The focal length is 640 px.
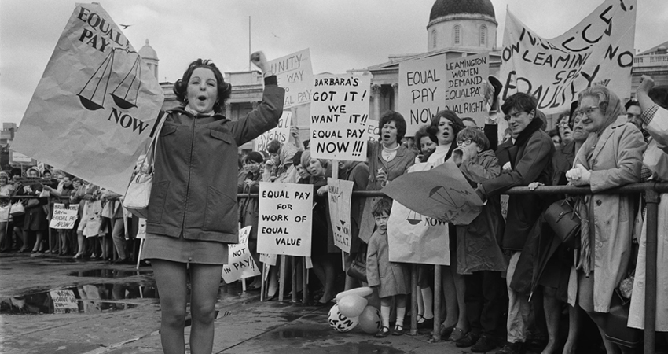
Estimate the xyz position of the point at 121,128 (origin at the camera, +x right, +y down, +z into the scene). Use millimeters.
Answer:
(-1393, -317, 4211)

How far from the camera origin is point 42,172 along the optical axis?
20.0 m

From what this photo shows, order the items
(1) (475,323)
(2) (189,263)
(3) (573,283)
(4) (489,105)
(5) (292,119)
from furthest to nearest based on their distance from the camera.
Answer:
(5) (292,119) → (4) (489,105) → (1) (475,323) → (3) (573,283) → (2) (189,263)

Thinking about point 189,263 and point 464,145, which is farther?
point 464,145

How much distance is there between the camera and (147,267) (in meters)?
12.4

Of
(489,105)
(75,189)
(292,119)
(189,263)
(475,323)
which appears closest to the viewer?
(189,263)

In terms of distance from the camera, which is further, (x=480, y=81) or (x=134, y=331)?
(x=480, y=81)

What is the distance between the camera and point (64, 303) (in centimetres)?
821

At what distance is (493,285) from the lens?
18.9ft

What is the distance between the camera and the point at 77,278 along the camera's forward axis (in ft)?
35.3

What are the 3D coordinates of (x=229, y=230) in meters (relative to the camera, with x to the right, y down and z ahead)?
(-0.65, 0.33, 4.00)

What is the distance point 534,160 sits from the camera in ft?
17.9

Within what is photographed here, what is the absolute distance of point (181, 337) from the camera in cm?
395

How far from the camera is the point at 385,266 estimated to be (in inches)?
255

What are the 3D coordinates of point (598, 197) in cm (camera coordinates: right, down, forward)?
(196, 15, 476)

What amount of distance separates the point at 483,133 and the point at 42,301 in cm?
598

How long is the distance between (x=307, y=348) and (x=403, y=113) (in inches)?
170

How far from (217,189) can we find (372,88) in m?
64.9

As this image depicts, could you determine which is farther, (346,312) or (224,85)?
(346,312)

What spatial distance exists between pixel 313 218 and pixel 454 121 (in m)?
2.38

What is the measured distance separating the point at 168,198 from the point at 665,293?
331 cm

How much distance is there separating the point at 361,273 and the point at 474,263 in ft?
4.88

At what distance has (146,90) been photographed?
4.29 metres
